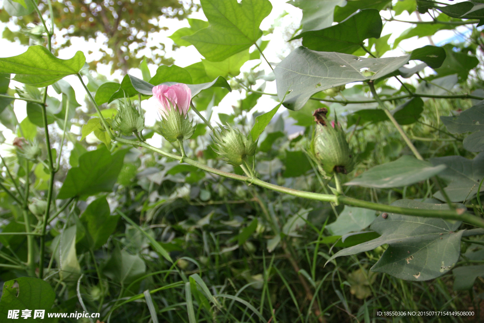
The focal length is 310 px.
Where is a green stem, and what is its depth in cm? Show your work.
Location: (395, 122)
Opposite edges: (367, 82), (421, 159)
Apparent span = sqrt((421 - 367)**2 + (159 - 82)**2) = 94 px
Physical span ~ 6.8 cm
Distance = focal length * physical span / apparent span = 310 * 6.8 / 94 = 22.4 cm
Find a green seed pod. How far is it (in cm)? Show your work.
Location: (331, 147)
Opposite edges: (319, 115), (340, 172)
Apparent span = sqrt((340 - 319)**2 + (172 - 115)**2) = 61 px
Physical span ~ 3.9 cm
Distance = focal length * physical span / apparent span = 310 * 3.9 / 61 = 19.8 cm
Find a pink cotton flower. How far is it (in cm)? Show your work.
Location: (172, 98)
Opposite edges: (153, 100), (191, 98)
Apparent span = sqrt((191 - 153)**2 + (100 - 98)**2) = 38 px
Physical span ~ 3.1 cm
Distance = focal length * physical span / apparent span = 310 * 3.1 / 38 = 25.3 cm
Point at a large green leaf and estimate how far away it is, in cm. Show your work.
Location: (326, 73)
Opposite edges: (277, 81), (409, 57)
Apparent span = sqrt((409 - 277)**2 + (81 - 57)**2) = 134 px
Physical span ~ 11.0 cm
Distance = focal length * physical span / apparent span = 310 * 11.0 / 134 = 25.4 cm
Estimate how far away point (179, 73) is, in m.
0.300
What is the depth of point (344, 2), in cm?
31.0
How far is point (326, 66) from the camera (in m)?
0.253
